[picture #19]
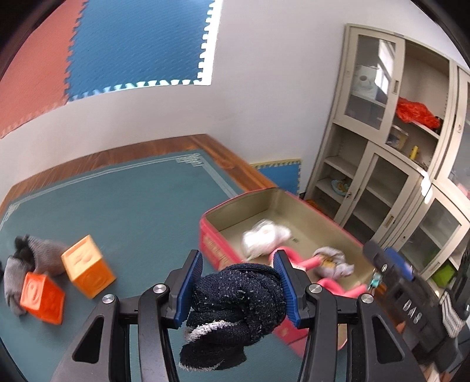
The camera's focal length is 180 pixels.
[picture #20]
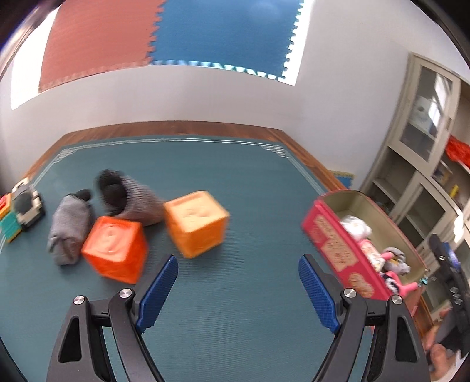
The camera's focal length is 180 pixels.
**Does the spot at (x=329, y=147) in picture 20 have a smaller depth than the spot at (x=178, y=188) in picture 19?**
no

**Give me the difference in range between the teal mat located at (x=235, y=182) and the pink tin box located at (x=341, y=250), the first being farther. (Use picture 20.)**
approximately 13.6 cm

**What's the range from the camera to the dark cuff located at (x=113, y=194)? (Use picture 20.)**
approximately 15.9 cm

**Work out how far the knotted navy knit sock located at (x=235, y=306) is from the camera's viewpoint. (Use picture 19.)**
approximately 7.8 cm

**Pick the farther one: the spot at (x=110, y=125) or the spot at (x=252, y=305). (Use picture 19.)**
the spot at (x=110, y=125)

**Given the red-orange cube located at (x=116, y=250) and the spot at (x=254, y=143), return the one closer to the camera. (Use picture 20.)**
the red-orange cube located at (x=116, y=250)

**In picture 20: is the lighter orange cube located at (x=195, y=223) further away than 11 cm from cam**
yes

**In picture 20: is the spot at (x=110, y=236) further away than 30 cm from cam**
no

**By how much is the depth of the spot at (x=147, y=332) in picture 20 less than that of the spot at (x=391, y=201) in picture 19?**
84.5 cm

